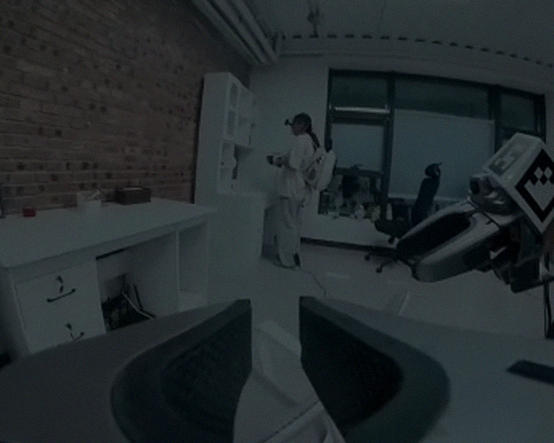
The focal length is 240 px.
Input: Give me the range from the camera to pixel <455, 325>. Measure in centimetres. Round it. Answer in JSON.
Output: {"answer_cm": 150}
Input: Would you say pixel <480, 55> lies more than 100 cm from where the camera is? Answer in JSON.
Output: {"answer": true}
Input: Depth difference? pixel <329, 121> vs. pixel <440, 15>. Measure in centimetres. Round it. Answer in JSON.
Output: {"answer_cm": 142}
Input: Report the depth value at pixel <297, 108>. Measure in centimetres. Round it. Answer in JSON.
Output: {"answer_cm": 298}
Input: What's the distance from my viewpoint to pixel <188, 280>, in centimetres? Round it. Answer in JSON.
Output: {"answer_cm": 167}
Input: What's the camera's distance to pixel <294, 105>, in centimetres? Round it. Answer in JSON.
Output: {"answer_cm": 298}
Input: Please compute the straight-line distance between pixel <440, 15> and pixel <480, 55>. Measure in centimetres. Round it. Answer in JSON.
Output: {"answer_cm": 104}
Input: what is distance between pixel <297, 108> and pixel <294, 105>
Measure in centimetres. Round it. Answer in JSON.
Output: {"answer_cm": 6}
